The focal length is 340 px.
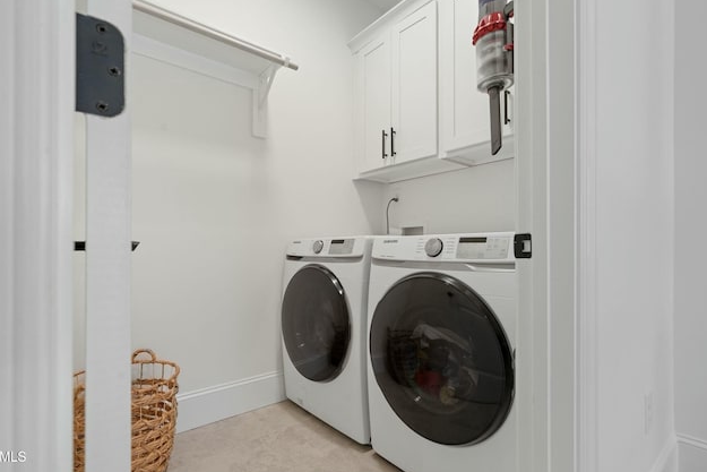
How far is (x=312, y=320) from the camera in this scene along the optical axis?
1.66 m

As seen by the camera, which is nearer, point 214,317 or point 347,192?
point 214,317

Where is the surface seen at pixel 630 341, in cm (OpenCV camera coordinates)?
(77, 29, 96)

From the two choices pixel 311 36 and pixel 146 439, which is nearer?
pixel 146 439

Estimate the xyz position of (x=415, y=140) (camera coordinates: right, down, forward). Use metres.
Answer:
(0.35, -0.53, 1.92)

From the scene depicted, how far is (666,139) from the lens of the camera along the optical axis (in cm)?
135

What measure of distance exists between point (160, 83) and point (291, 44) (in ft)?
2.66

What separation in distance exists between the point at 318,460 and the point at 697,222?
1.78 meters

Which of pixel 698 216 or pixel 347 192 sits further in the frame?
pixel 347 192

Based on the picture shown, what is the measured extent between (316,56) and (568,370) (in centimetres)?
212

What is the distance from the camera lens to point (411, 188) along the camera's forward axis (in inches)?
92.0

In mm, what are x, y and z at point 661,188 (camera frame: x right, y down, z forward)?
(1125, -174, 1271)

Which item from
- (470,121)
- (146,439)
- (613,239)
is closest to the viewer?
(613,239)

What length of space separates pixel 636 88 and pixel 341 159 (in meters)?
1.54

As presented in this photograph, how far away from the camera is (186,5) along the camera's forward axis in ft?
5.47

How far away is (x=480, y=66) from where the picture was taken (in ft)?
3.22

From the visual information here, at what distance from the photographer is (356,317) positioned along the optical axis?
1442 mm

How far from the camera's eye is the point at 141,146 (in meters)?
1.55

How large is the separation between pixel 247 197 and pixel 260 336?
76cm

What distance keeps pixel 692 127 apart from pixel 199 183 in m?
2.14

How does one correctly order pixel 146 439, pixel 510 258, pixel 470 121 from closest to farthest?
pixel 510 258 → pixel 146 439 → pixel 470 121

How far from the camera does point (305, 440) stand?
153 centimetres

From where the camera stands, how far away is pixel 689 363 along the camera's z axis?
1374 mm
